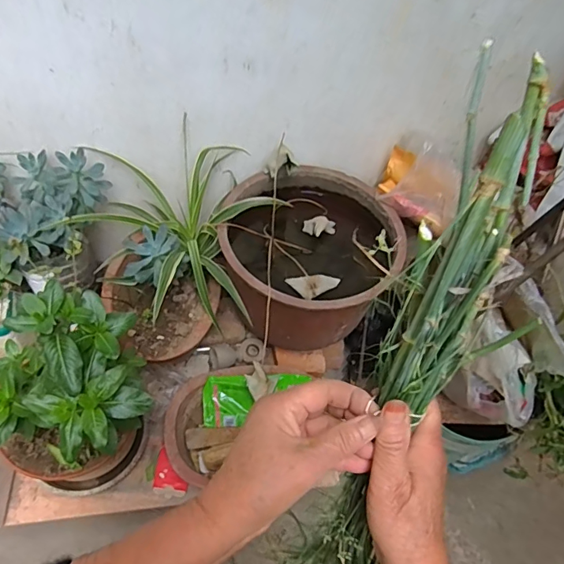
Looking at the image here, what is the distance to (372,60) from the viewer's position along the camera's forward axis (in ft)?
3.359

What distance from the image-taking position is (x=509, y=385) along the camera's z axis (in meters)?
0.754

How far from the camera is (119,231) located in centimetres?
115.1

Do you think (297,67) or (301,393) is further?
(297,67)

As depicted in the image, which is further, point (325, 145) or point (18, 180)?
point (325, 145)

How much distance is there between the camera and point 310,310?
91.6 cm

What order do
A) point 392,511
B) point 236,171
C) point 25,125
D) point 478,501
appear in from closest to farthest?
point 392,511, point 25,125, point 236,171, point 478,501

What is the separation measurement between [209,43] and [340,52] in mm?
265

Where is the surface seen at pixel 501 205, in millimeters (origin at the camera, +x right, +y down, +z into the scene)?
(129, -43, 286)

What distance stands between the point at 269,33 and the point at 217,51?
0.102m

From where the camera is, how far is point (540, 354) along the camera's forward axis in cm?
81.8

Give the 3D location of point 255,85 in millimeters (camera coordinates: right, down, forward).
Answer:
(-57, -392, 1005)

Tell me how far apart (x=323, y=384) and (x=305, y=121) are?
88.9cm

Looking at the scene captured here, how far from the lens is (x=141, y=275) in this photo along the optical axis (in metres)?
0.949

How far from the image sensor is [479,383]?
0.823m

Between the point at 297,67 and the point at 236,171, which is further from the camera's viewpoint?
the point at 236,171

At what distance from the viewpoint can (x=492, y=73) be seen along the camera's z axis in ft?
3.654

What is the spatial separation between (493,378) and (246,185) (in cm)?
66.9

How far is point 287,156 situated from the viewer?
42.15 inches

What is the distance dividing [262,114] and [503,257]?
2.866 feet

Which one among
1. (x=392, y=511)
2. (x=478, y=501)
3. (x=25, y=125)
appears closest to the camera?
(x=392, y=511)

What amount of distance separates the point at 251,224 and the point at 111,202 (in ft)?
1.118

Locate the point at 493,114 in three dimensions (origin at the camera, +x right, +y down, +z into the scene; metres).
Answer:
(0.488, -0.378, 1.154)
